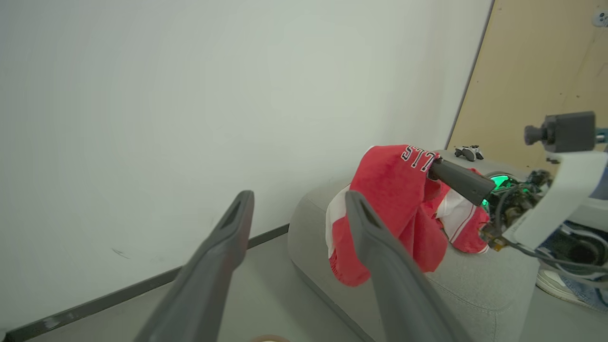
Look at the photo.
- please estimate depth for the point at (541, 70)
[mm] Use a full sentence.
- Looking through the camera, the point at (541, 70) is about 1395 millimeters away.
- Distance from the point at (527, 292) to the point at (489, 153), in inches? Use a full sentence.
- Measured in 3D, the distance from the point at (489, 153) to the point at (527, 292) is 64.9 inches.
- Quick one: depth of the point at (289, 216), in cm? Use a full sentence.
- The depth of the point at (289, 216) is 106.3 centimeters.
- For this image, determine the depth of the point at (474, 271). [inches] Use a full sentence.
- The camera sees the point at (474, 271) at a depth of 17.7 inches.
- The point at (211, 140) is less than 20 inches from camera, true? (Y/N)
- N
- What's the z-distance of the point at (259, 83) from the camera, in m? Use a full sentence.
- The point at (259, 83) sits 0.725 meters from the camera.
